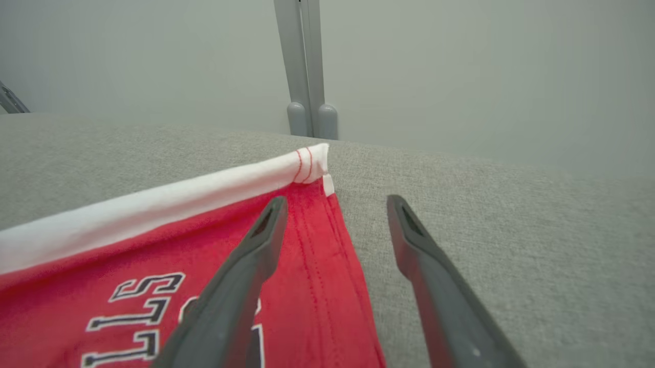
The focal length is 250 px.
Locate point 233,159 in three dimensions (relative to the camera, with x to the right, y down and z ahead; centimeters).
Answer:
(-8.0, -2.1, 21.4)

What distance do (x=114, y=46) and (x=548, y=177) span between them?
0.754 m

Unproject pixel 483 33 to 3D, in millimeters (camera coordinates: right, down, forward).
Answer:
(216, -210, 345)

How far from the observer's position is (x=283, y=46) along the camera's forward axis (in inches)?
17.01

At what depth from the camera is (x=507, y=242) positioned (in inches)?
5.53

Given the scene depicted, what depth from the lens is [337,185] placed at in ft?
0.602

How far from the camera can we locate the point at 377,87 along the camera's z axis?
0.439 metres

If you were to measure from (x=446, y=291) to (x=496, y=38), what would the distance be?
41.6 cm

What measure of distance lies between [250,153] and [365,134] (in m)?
0.334

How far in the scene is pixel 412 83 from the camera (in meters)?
0.418

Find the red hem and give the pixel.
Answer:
(317, 245)

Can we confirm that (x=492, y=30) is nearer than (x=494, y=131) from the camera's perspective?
Yes

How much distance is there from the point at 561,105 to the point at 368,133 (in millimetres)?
308

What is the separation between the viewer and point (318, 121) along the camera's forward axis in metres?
0.516

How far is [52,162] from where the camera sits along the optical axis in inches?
8.36

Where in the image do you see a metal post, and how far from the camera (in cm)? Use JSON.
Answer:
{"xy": [304, 67], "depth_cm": 44.9}

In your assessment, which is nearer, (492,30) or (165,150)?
(165,150)

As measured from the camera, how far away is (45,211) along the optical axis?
0.543 feet

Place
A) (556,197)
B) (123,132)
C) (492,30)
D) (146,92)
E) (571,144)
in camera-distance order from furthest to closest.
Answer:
(146,92) → (571,144) → (492,30) → (123,132) → (556,197)
